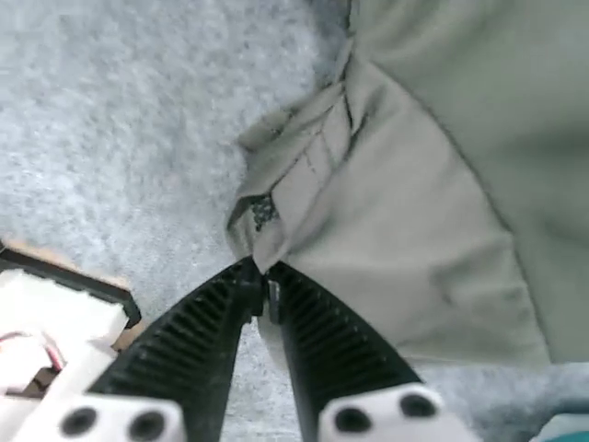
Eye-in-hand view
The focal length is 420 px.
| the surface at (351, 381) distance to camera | 8.6cm |
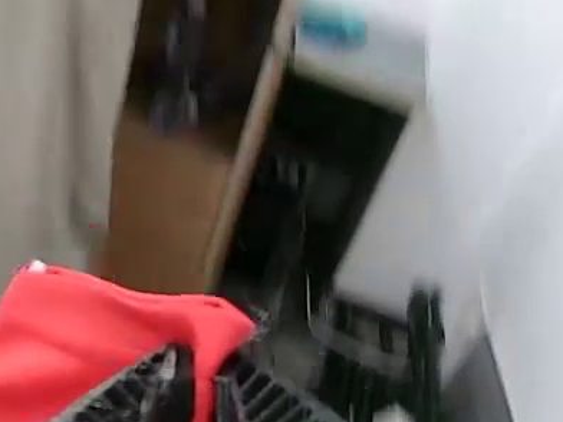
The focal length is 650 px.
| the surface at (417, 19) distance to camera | 124.1cm |
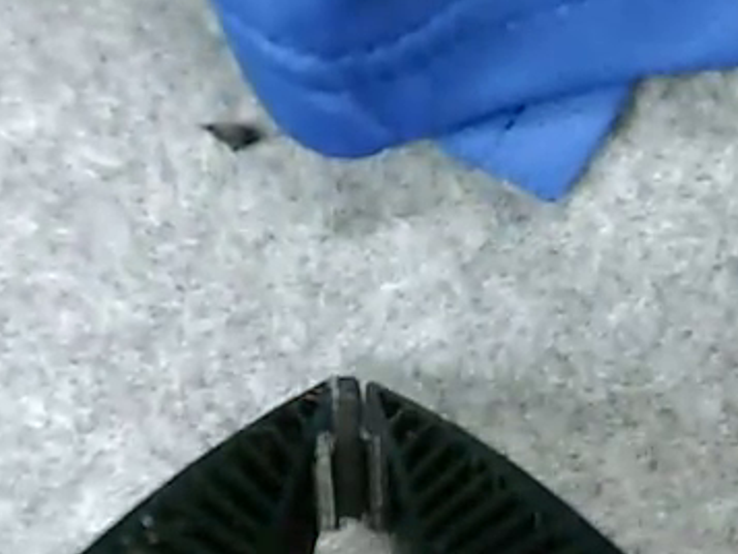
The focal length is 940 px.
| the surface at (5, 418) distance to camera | 12.7cm |
